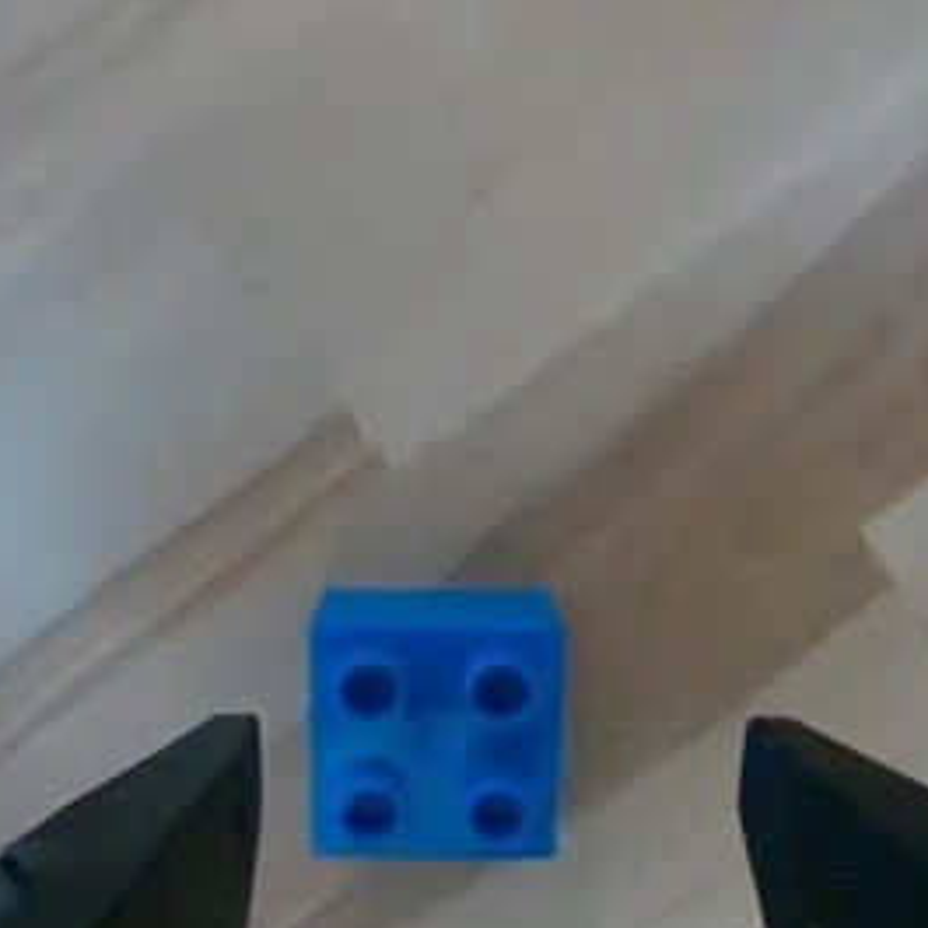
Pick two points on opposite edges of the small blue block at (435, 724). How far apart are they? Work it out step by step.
Physical span: about 3.1 cm
Endpoints: (309, 724), (562, 724)
Span in the image = 562 - 309 = 253 px
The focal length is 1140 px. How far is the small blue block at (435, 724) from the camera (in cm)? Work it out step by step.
Depth = focal length * physical span / span in the image = 1140 * 3.1 / 253 = 14.0 cm
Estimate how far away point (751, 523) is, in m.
0.155
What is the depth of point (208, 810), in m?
0.085
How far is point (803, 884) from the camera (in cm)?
9.3
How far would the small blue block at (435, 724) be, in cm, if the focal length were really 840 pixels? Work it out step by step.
Depth = focal length * physical span / span in the image = 840 * 3.1 / 253 = 10.3 cm
